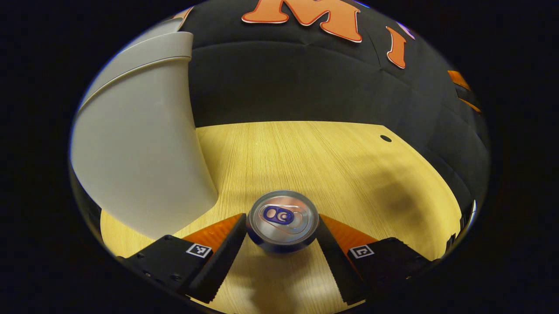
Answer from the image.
Input: Is distance camera to the pop can at x=283, y=220 smaller than 20 cm?
Output: yes
Input: Distance of the point at x=302, y=133 from camera < 20 cm?
Output: no
Input: Say how far the point at x=254, y=91 is from the wooden table at x=332, y=165. No need to be exact.
Output: ~33 cm
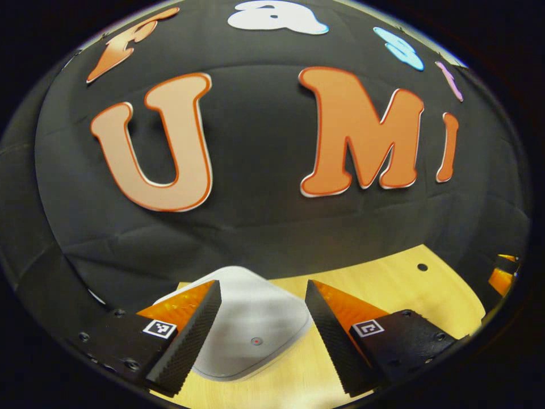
Input: Is distance camera to the white lid at x=260, y=309 smaller than 50 cm?
Output: yes
Input: Distance of the garbage bin at x=251, y=332 from camera < 10 cm?
Output: no
Input: Say how far the white lid at x=260, y=309 is from the wooden desktop at x=396, y=284. No need to be exact.
Output: ~61 cm
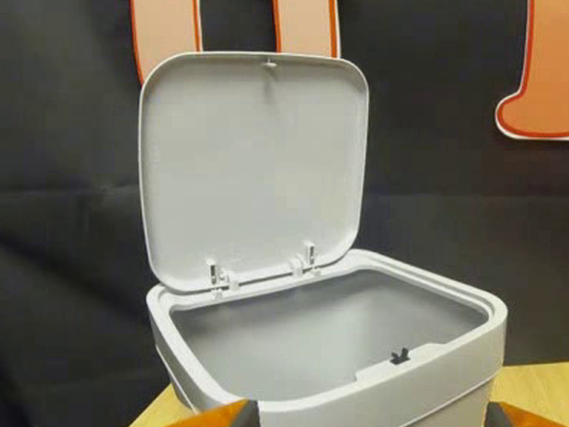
Input: Is distance camera to the point at x=154, y=25 smaller than 38 cm?
Output: no
Input: Distance of the point at x=551, y=172 from camera < 120 cm?
Output: yes
Input: Say how far the point at x=347, y=232 is from the point at x=551, y=172. No need to be exact.
Output: ~27 cm
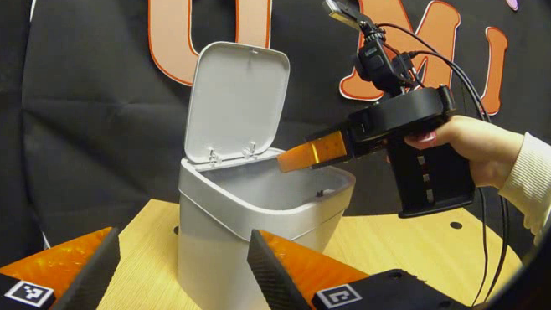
Input: Is distance camera to the point at x=178, y=307 smaller than 27 cm?
Output: no
Input: Distance of the smooth white plastic bin at x=260, y=219 from camera < 40 cm?
Output: yes
Input: Say how far the smooth white plastic bin at x=260, y=219 is from the point at x=177, y=67. No need to be exact.
Output: ~47 cm
